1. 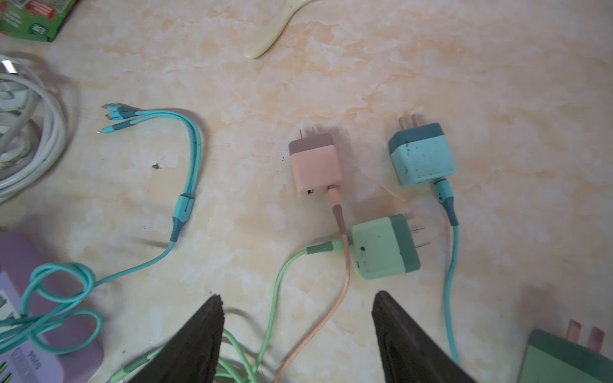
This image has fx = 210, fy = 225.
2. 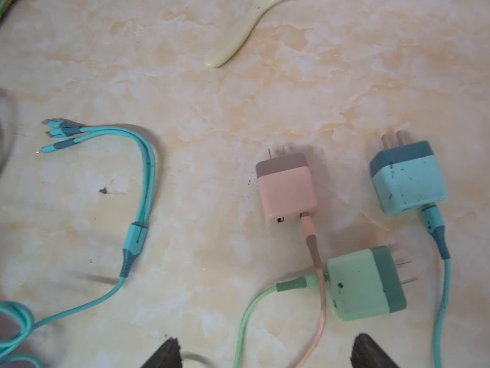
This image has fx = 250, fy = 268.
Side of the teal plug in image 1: right.
